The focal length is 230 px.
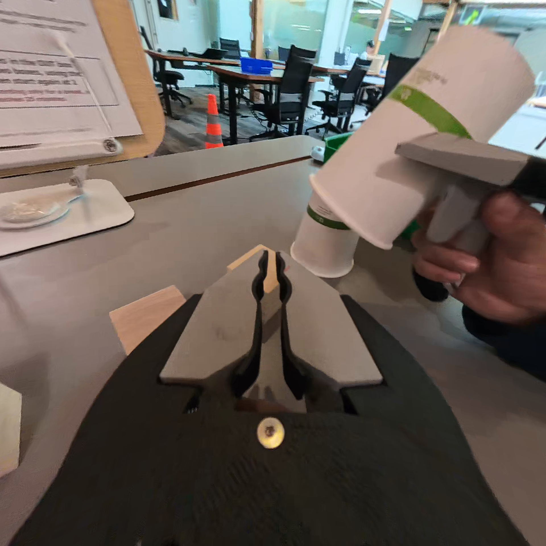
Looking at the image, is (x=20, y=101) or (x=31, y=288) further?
(x=31, y=288)

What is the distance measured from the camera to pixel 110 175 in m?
0.436

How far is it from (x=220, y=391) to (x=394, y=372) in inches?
1.99

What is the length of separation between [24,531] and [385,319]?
0.277 m

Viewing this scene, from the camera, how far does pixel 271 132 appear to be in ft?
9.875

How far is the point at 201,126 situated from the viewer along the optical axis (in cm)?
349.9

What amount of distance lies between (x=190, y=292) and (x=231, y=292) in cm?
17.8

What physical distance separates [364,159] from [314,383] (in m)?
0.136

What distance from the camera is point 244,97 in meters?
4.563

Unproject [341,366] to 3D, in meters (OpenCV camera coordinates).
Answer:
(0.020, 0.028, 0.068)

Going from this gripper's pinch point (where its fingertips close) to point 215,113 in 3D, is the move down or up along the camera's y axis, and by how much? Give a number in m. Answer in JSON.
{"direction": "up", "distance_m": 1.109}

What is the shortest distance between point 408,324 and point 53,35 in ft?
1.469

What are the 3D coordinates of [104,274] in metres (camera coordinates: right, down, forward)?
(-0.193, 0.002, 0.261)

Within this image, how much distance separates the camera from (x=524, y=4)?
442.5 centimetres

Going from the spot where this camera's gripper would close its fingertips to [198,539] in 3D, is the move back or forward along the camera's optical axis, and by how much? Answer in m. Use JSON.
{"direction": "back", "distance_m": 0.116}

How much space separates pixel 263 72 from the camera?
7.999 ft

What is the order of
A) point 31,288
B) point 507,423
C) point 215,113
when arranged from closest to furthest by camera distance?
point 507,423 → point 31,288 → point 215,113

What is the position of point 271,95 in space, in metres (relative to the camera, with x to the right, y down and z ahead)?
(-0.017, -1.962, 2.534)

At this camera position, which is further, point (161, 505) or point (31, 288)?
point (31, 288)

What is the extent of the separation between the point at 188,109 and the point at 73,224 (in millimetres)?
5060

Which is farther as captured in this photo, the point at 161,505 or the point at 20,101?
the point at 20,101

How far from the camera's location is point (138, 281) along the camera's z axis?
26.0cm

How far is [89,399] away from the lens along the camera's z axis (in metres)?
0.173

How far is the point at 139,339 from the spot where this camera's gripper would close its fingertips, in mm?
110

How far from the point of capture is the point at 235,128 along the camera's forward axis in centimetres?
275.1

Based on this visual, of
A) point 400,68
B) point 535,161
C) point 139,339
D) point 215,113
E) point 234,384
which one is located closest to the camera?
point 234,384

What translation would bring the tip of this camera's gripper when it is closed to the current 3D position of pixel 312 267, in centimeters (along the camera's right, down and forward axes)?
(5.2, 0.7, 14.7)
